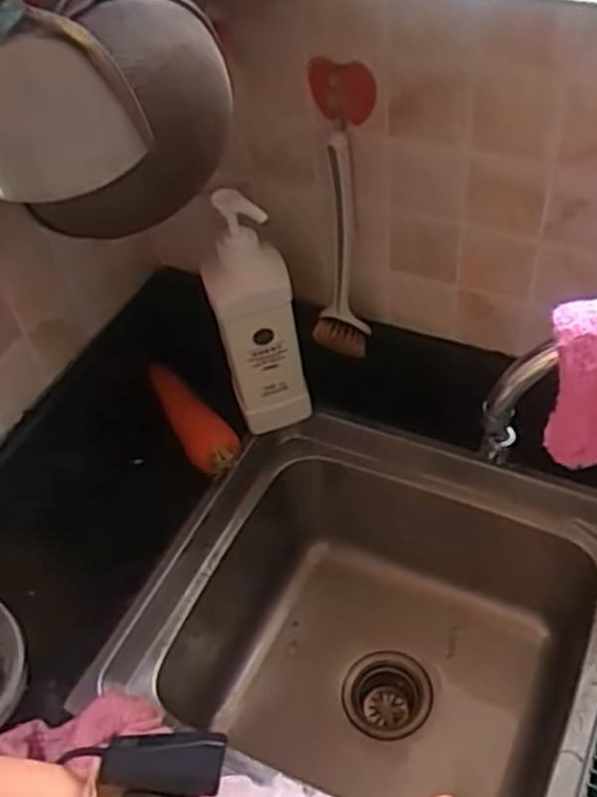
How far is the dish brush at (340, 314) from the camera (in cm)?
76.5
